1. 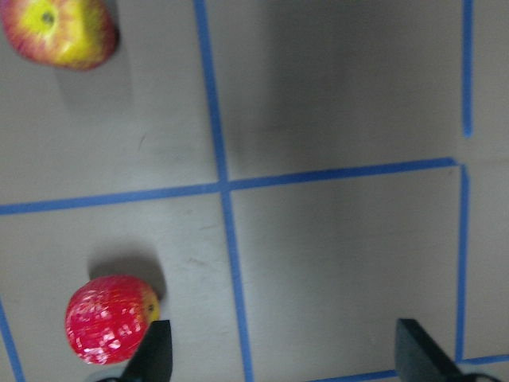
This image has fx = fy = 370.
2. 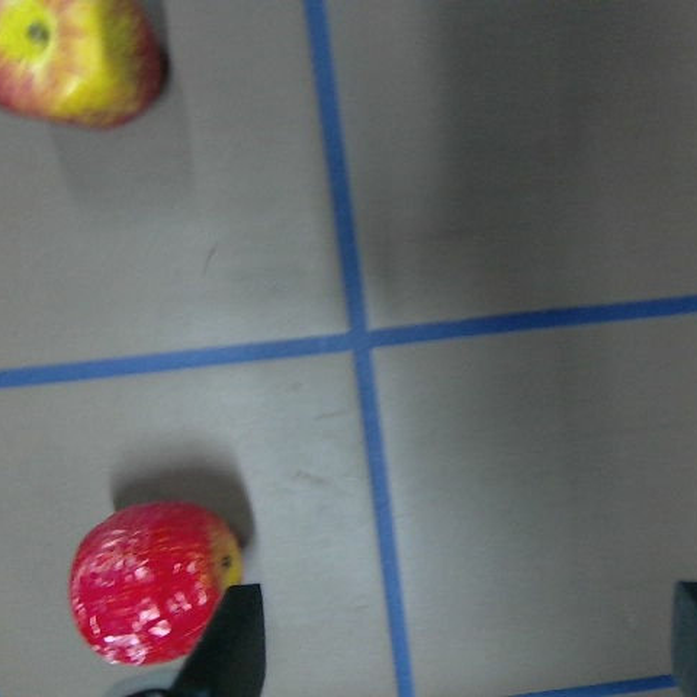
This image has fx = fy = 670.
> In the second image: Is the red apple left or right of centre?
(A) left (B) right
A
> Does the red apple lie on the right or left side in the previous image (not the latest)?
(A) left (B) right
A
